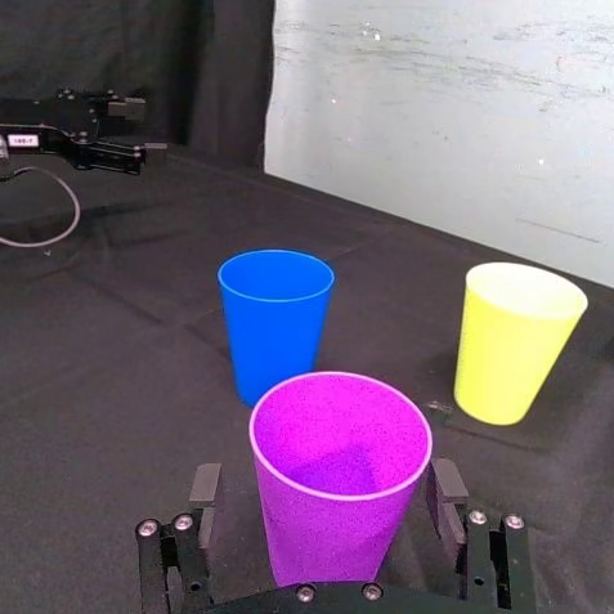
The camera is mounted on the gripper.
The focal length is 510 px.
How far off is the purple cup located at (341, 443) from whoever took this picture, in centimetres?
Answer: Approximately 22 centimetres.
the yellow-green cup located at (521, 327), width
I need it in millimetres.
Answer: 53 millimetres, roughly.
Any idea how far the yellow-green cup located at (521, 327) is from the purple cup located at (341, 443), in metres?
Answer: Straight line: 0.11 metres.
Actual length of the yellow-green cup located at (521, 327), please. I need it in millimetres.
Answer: Approximately 94 millimetres.
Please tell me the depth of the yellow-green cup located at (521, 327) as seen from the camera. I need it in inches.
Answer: The depth is 10 inches.
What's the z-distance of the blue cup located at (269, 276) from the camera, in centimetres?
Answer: About 32 centimetres.
